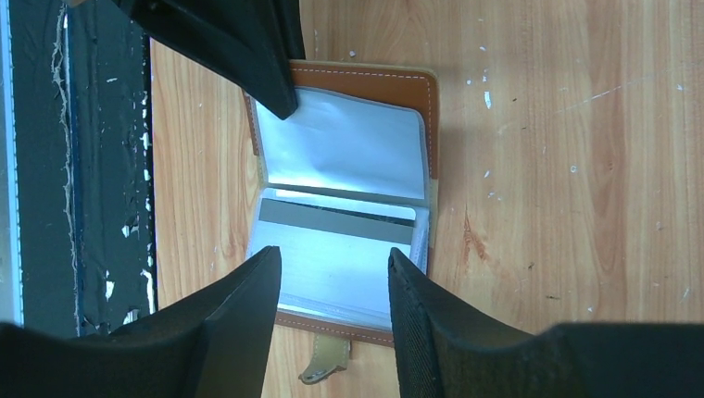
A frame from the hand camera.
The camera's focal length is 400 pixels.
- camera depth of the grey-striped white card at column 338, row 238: 21 centimeters
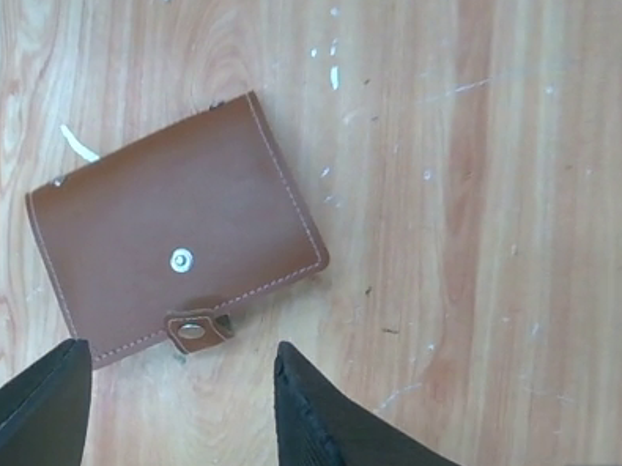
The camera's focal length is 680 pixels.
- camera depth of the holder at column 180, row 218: 26 centimeters
